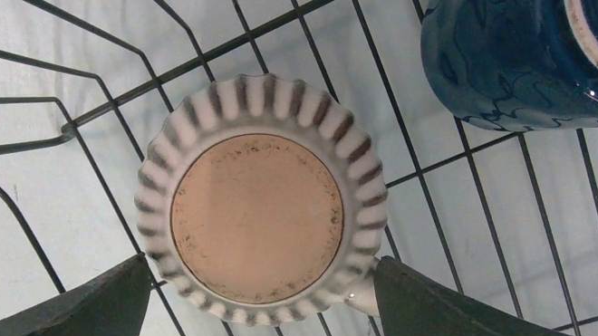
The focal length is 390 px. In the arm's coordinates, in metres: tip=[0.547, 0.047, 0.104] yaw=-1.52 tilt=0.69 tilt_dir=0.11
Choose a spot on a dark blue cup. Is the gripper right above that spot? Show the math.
Dark blue cup: pixel (535, 62)
Spot straight below the gripper: (261, 261)
Gap right in the image ~ 0.084 m
Gap up in the image ~ 0.069 m
Image right, in the arm's axes = (cos(yaw), sin(yaw)) = (cos(-1.52), sin(-1.52)) = (0.051, -0.999)
Image up, in the arm's axes = (-sin(yaw), cos(yaw)) = (0.999, 0.051)
Move = gap right * image right + gap up * image up = 0.084 * (0.051, -0.999) + 0.069 * (0.999, 0.051) = (0.073, -0.080) m
New position = tip + move = (0.547, 0.047) + (0.073, -0.080) = (0.620, -0.033) m
Distance to move = sqrt(0.073**2 + (-0.080)**2) = 0.108 m
Lined up (within 0.02 m)? 0.108 >= 0.02, so no
